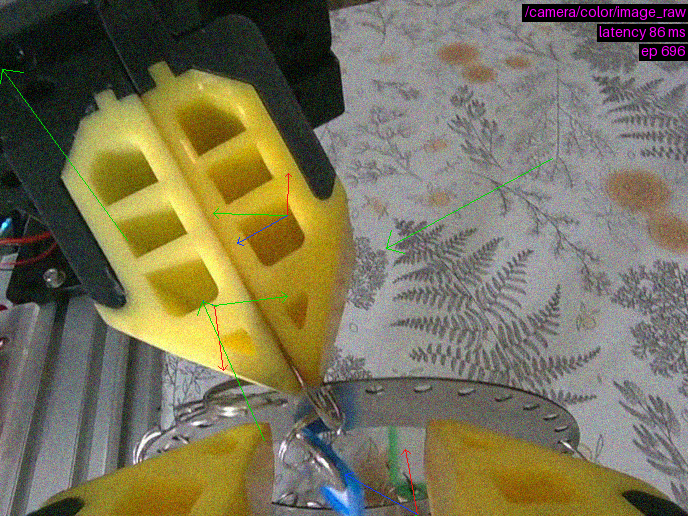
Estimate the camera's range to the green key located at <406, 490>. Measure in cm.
21.6cm.
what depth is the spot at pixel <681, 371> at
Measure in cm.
23.6cm.
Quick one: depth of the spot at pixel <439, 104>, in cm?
40.1cm.
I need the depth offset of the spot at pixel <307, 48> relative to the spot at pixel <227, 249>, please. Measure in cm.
4.5cm.
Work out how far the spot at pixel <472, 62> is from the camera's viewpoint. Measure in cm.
43.6cm.
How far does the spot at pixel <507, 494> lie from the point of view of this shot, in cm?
7.1cm.
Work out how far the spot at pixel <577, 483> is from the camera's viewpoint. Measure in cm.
6.5cm.
